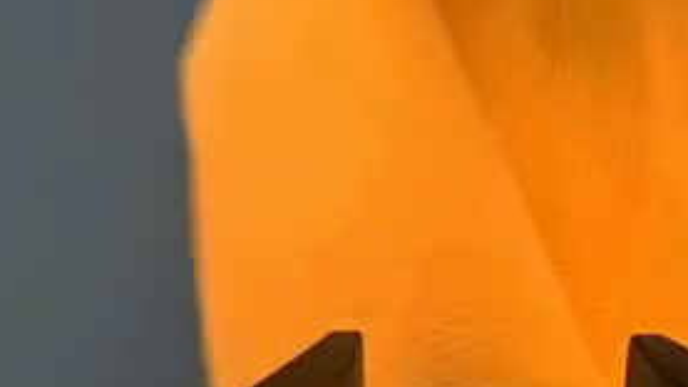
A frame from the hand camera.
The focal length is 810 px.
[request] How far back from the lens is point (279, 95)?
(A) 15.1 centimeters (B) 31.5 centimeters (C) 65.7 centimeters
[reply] A
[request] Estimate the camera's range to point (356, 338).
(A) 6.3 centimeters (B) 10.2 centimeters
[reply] B
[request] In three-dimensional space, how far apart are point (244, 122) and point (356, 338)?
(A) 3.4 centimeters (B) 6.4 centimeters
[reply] B
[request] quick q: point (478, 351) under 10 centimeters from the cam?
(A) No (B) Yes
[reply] A
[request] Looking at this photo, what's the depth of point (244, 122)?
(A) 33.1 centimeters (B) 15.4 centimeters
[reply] B
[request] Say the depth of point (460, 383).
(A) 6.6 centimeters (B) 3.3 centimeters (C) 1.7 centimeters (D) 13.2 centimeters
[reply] D
